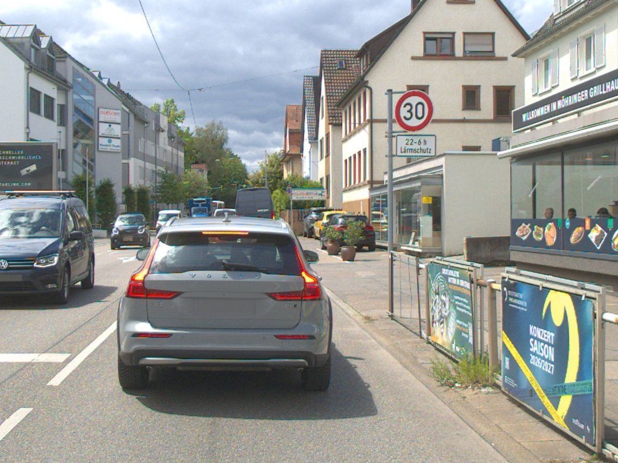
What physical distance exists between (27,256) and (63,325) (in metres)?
2.77

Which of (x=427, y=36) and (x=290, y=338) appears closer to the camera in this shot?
(x=290, y=338)

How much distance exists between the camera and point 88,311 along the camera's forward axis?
13.2m

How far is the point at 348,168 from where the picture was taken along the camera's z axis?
49697 mm

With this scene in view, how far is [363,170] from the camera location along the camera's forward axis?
4414 cm

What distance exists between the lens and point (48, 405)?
6730mm

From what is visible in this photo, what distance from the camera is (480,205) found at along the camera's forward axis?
26.8m

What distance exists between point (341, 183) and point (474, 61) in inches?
680

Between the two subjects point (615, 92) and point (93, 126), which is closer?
point (615, 92)

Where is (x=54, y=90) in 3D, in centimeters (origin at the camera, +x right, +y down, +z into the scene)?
(-1815, -954, 5952)

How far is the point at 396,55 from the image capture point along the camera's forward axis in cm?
4204

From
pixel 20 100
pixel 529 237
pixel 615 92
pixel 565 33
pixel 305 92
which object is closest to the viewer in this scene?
pixel 615 92

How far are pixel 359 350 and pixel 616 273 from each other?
23.0 ft

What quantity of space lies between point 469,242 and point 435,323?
47.0ft

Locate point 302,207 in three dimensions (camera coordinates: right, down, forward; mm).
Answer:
(-425, -1569, 59321)

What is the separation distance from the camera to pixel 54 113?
2369 inches

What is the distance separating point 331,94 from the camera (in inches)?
2336

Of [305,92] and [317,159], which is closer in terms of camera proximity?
[317,159]

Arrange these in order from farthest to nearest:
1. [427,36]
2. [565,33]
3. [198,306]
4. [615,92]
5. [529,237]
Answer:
[427,36]
[565,33]
[529,237]
[615,92]
[198,306]

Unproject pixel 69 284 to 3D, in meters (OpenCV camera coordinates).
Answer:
(-4.07, 0.86, 14.29)

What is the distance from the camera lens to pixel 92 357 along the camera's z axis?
9.02 metres

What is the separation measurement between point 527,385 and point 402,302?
26.3 feet

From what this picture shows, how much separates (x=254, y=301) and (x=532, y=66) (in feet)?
104
